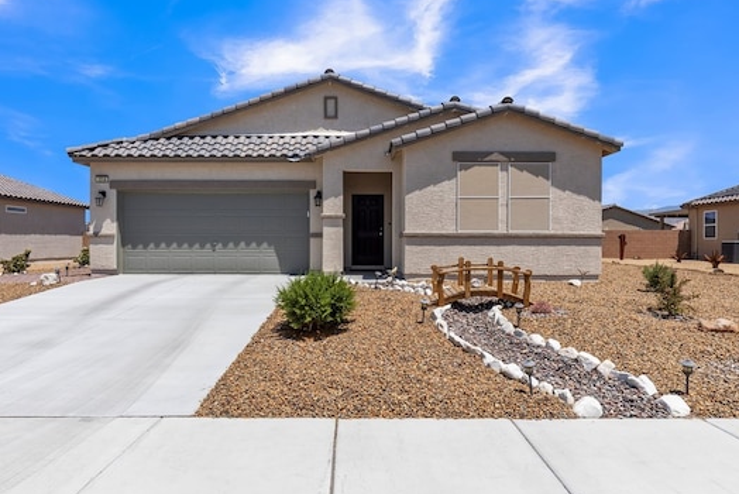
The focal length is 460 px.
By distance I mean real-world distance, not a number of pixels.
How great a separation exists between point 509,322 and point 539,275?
508 centimetres

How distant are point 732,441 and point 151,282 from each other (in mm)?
11404

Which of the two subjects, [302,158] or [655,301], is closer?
[655,301]

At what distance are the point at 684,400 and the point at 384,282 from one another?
268 inches

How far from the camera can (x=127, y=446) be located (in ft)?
12.4

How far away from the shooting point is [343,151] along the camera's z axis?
1265 cm

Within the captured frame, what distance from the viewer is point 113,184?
13057 millimetres

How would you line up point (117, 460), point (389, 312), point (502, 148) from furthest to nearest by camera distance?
point (502, 148) → point (389, 312) → point (117, 460)

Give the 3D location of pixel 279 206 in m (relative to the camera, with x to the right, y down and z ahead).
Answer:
(-2.58, -1.15, 13.26)

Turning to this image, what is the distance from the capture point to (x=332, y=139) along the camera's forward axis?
15.2 meters

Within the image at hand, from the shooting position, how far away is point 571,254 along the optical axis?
11918mm

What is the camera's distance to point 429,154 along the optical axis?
1162cm

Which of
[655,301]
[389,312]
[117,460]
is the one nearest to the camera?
[117,460]

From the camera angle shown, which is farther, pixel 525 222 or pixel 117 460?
pixel 525 222

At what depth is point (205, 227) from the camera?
43.3ft

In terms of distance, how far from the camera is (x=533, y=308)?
822 cm

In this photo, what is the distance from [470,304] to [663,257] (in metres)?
21.6

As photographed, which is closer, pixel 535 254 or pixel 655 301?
pixel 655 301

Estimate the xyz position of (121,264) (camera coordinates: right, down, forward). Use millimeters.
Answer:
(-7119, 508, 13118)

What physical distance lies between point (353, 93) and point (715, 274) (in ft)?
44.8

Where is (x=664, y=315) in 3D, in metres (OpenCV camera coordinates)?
(5.14, 1.19, 8.10)

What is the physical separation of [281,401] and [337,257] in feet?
26.7

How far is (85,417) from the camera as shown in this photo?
4383 millimetres
